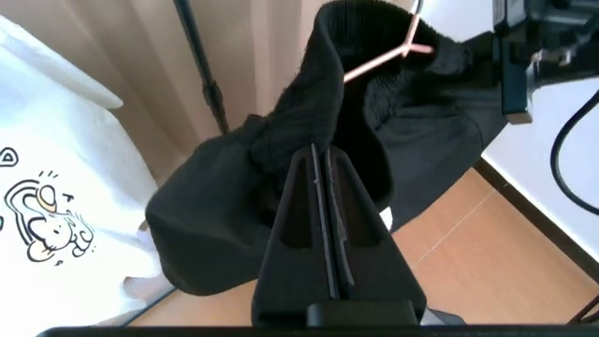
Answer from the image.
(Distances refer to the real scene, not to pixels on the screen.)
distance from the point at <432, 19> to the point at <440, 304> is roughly 118.3 cm
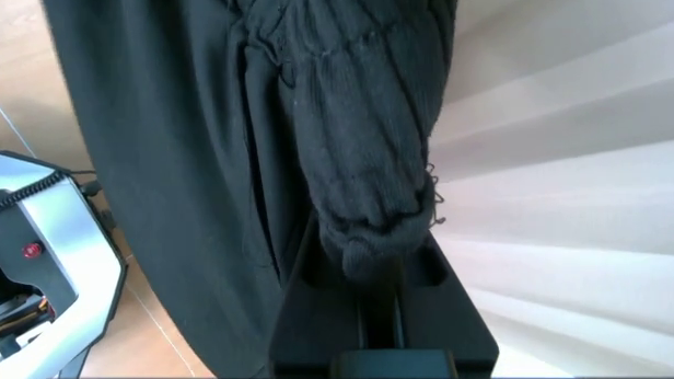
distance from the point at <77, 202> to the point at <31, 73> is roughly 44.5 cm
